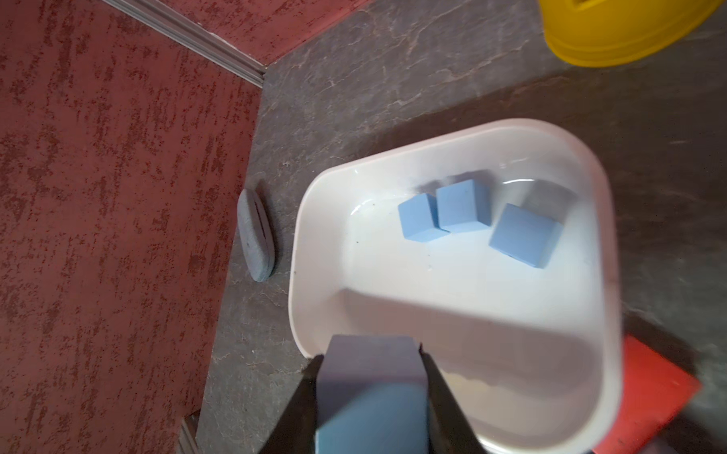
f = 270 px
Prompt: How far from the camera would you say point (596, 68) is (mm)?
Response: Its depth is about 178 millimeters.

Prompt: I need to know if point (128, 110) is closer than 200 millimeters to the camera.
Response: no

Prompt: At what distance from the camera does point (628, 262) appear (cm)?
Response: I'd say 15.7 centimeters.

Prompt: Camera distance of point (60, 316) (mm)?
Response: I'd say 446 millimeters.

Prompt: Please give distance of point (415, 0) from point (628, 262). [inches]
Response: Around 12.2 inches, point to point.

